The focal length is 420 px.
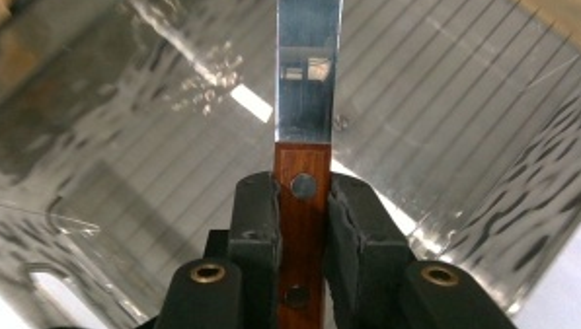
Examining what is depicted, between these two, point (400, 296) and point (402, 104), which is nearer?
point (400, 296)

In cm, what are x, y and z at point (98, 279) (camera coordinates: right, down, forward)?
(-8.7, 5.2, 18.3)

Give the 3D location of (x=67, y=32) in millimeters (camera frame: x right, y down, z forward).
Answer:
(-81, -48, 148)

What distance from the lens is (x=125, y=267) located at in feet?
0.611

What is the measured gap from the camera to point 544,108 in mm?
218

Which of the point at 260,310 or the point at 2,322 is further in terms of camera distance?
the point at 2,322

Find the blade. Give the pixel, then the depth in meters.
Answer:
[309,37], 0.088 meters

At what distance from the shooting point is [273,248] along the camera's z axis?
2.88 inches

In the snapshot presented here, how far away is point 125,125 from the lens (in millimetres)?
197

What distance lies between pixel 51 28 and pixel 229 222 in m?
0.106

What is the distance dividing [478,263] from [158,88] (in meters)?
0.155

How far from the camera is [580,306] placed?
19.7 cm

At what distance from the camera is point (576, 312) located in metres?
0.196

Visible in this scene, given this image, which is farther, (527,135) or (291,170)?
(527,135)

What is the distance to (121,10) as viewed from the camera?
144mm

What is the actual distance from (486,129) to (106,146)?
18.4cm

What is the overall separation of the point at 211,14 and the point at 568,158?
6.14 inches

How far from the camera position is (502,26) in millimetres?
227
